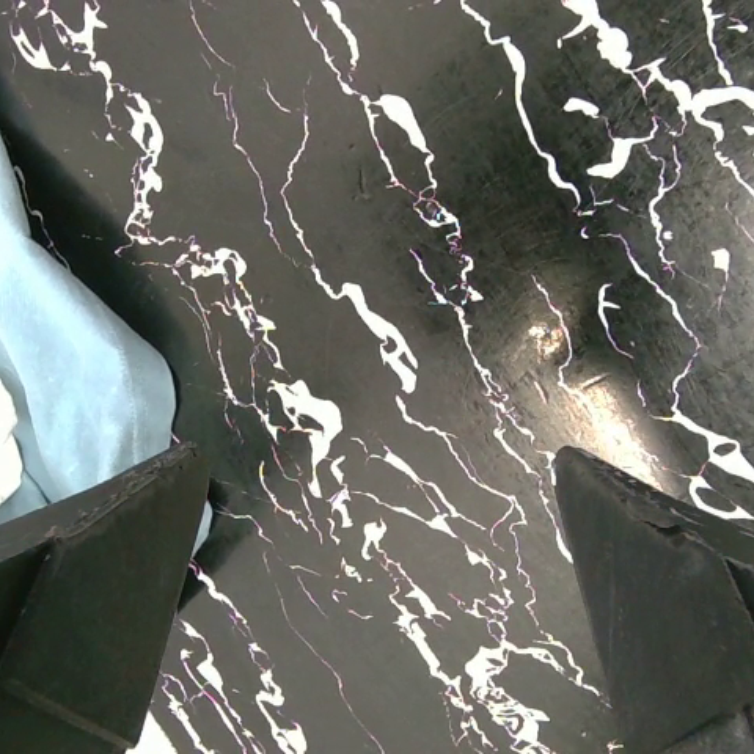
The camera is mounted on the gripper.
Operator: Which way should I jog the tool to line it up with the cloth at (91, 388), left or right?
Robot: left
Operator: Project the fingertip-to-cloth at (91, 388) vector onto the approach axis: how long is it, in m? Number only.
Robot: 0.110
